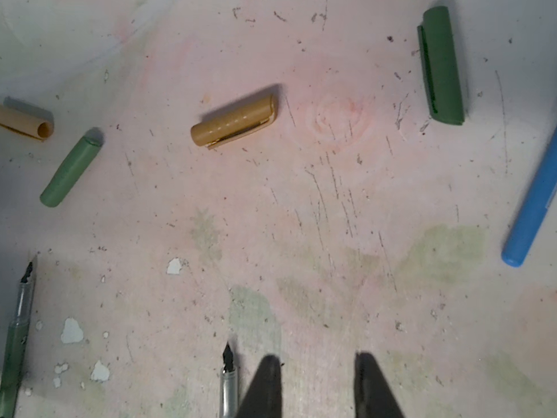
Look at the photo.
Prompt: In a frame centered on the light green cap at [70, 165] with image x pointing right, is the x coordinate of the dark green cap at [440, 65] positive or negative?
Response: positive

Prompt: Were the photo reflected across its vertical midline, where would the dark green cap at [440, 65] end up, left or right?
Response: left

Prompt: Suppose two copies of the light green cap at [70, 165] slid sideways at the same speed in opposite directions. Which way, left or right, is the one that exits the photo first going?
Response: left

